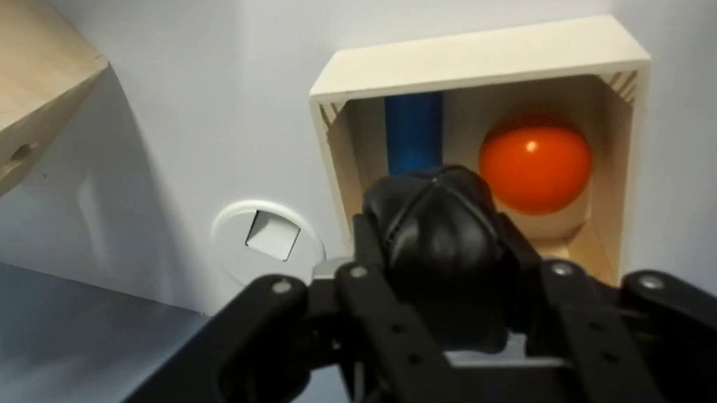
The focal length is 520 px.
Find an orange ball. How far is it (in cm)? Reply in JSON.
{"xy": [536, 157], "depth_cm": 23.3}
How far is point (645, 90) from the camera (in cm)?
19.4
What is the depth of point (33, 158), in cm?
34.4
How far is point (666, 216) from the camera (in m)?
0.29
